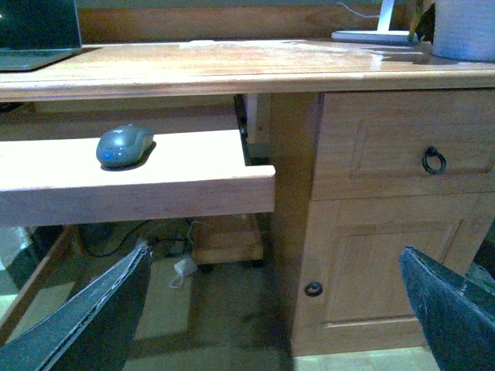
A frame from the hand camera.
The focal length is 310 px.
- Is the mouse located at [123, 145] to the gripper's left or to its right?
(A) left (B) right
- A
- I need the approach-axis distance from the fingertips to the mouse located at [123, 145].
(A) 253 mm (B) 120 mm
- A
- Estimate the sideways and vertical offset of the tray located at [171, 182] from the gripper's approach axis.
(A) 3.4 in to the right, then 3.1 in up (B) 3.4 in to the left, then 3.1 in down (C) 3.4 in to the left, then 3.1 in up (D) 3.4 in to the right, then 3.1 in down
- B
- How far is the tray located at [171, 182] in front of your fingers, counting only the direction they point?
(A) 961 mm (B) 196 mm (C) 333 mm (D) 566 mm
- B
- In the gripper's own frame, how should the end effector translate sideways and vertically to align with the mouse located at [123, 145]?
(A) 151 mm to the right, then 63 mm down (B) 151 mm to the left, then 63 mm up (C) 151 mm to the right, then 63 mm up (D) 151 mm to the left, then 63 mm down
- D
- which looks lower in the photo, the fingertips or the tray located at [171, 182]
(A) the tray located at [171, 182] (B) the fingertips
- B
